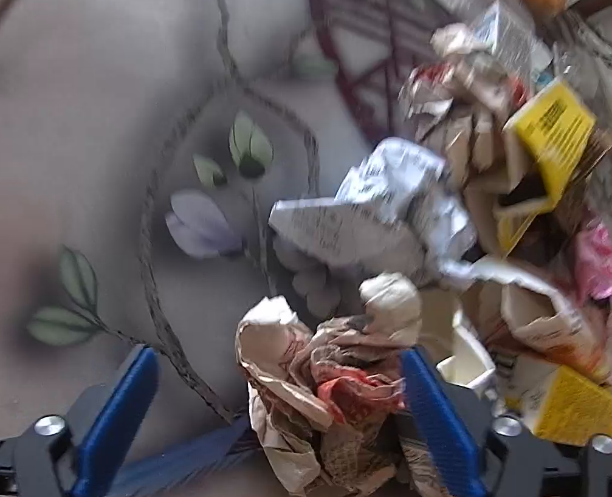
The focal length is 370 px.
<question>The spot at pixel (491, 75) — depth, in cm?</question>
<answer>Approximately 14.0 cm</answer>
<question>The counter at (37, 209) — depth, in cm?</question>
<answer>Approximately 12.3 cm</answer>
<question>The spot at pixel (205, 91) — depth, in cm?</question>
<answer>Approximately 16.1 cm</answer>
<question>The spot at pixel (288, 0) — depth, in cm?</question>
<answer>Approximately 19.4 cm</answer>
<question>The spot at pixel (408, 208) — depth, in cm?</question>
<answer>Approximately 12.8 cm</answer>
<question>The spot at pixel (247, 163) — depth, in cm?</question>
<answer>Approximately 16.1 cm</answer>
